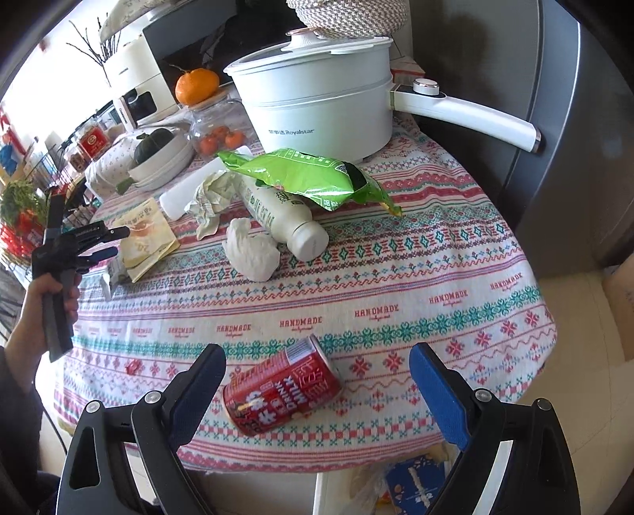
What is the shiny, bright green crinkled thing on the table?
It is a green plastic snack-style packet.
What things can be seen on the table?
The table holds a white pot with a long handle, a red can, a white bottle, a green packet, crumpled white tissues, a yellowish packet, white bowls, a clear jar and an orange fruit.
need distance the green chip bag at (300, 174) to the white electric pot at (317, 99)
13.5 centimeters
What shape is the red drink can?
The red can is a cylinder.
